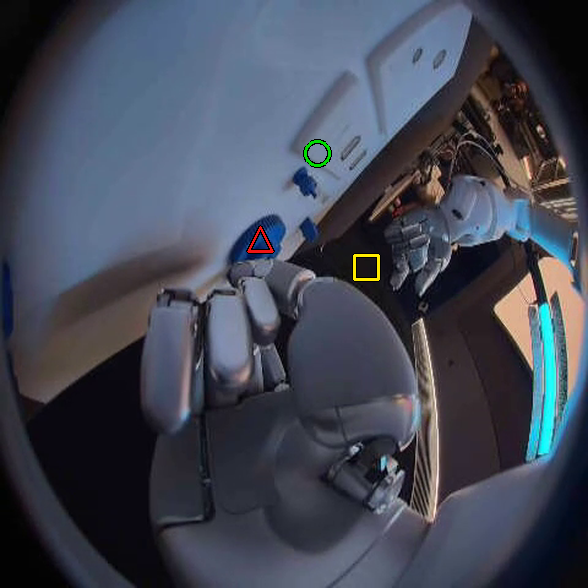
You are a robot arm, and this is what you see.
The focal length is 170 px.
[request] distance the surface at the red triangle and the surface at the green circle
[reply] I get 73 millimetres.
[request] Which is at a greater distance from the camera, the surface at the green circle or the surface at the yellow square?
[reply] The surface at the yellow square sits farther back.
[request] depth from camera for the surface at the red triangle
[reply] The camera is 137 millimetres from the surface at the red triangle.
